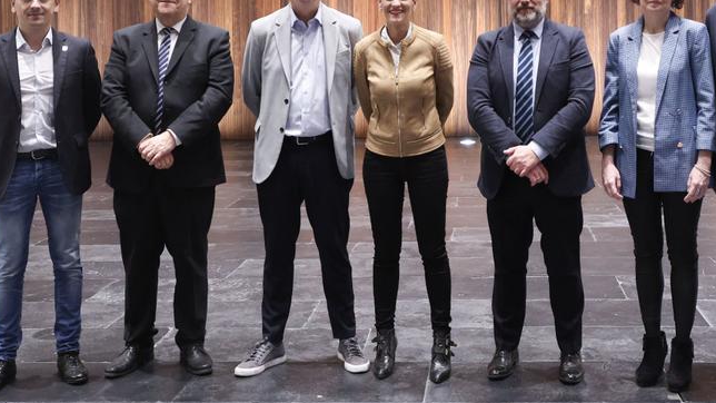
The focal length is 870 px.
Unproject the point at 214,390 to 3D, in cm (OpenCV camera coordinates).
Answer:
(-47, 61, 292)

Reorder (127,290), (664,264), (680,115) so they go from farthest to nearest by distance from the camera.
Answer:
1. (664,264)
2. (127,290)
3. (680,115)

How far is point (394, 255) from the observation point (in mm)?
3087

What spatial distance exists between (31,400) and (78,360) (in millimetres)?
261

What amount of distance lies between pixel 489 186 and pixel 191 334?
3.88 ft

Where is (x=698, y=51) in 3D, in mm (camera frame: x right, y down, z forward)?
(1067, -468, 2682)

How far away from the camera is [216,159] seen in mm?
3124

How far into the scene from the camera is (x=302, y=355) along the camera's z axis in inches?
130

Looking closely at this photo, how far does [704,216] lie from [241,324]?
12.8ft

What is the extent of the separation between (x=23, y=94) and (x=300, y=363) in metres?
1.34

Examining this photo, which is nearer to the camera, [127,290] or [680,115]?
[680,115]

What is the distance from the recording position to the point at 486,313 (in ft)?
12.6

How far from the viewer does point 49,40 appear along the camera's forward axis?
304cm

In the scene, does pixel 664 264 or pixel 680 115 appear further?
pixel 664 264

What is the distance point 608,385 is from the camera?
284 centimetres

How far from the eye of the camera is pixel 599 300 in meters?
4.00

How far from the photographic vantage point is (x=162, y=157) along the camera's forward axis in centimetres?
293

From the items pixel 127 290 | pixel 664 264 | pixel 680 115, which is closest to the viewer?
pixel 680 115

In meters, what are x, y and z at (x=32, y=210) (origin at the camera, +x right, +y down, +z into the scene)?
(-1.14, 0.03, 3.13)

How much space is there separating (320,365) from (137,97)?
1144 millimetres

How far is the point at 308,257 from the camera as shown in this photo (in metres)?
5.09

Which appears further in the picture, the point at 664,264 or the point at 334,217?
the point at 664,264

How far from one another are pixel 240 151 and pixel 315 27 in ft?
25.4
